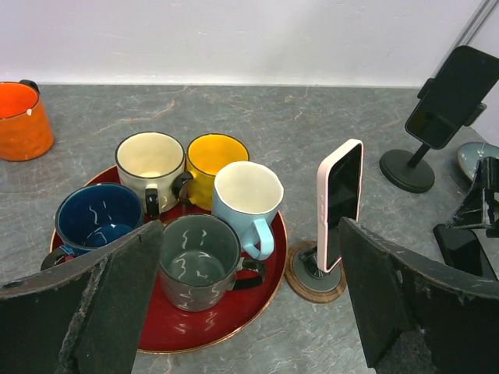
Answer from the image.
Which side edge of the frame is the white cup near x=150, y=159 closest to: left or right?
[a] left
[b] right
a
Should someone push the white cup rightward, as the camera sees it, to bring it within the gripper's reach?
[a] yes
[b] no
a
